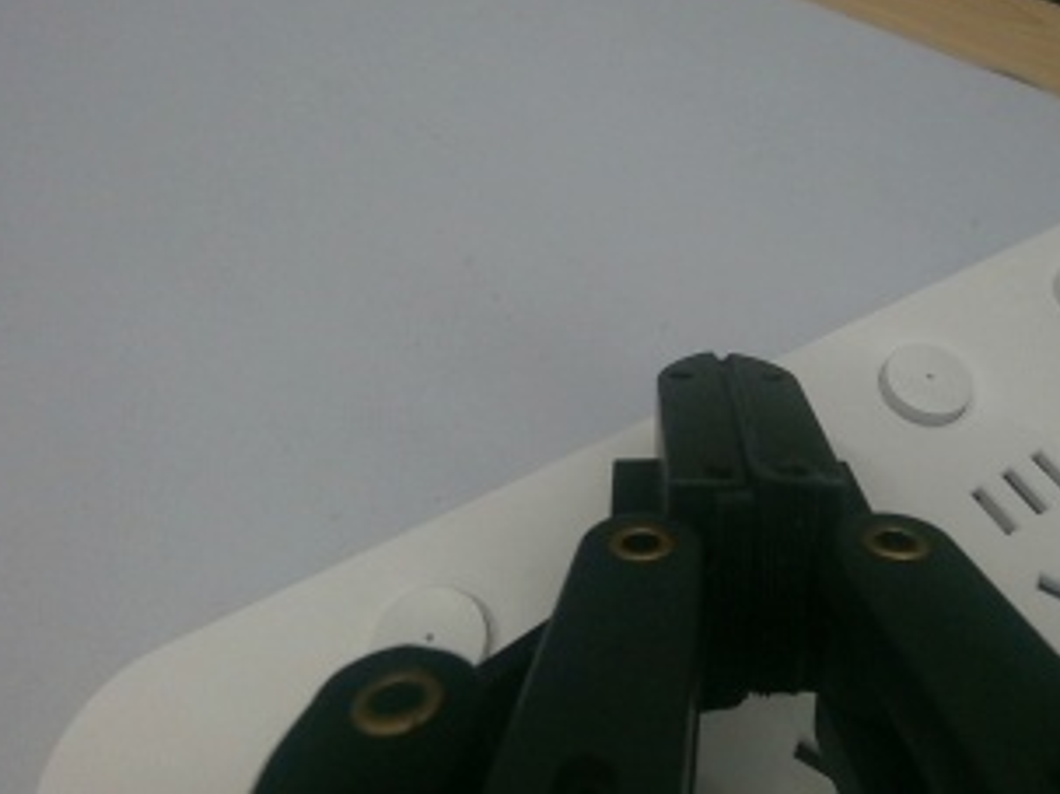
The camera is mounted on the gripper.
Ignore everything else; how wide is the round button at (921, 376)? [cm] 1.4
